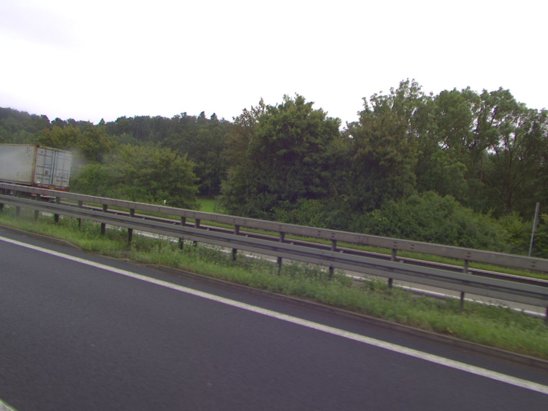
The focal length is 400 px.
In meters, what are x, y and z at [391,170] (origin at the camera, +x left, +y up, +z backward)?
(-7.63, 2.22, -25.26)

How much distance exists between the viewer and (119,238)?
12.4 meters

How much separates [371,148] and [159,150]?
25815mm

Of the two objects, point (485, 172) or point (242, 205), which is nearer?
point (242, 205)

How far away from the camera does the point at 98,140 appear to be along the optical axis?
48.5 meters

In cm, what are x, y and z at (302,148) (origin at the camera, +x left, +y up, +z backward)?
(-198, 374, -2734)

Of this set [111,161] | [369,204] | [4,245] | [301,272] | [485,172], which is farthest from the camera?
[485,172]

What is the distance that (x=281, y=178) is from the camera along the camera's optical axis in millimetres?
29473

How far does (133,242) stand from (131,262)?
253 centimetres

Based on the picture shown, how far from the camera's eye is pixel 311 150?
29.3 meters

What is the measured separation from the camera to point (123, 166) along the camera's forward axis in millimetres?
41136

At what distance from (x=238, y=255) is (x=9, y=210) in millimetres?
12060

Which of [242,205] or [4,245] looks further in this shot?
[242,205]

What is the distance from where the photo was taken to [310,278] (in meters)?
8.02

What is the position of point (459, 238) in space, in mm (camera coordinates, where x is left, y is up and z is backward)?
(-10592, -1801, -21722)

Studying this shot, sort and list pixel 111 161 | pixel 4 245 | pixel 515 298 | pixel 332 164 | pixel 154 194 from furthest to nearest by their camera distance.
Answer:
pixel 111 161
pixel 154 194
pixel 332 164
pixel 4 245
pixel 515 298

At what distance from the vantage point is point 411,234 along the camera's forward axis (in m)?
22.7

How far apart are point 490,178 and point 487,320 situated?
63.7 m

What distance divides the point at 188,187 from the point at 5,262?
32.7 metres

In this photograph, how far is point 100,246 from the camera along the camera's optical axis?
11006 millimetres

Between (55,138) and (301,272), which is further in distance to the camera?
(55,138)

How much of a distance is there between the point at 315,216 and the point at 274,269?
18.5 m

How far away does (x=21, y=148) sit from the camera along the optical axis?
2834 centimetres
